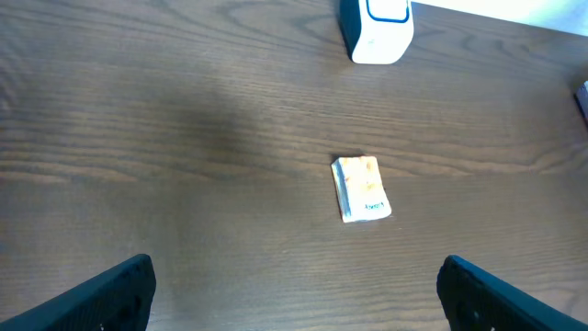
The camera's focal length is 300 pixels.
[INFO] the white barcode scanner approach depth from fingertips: 38.2 cm
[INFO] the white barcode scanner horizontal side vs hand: right
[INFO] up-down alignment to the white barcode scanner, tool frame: up by 7.3 cm
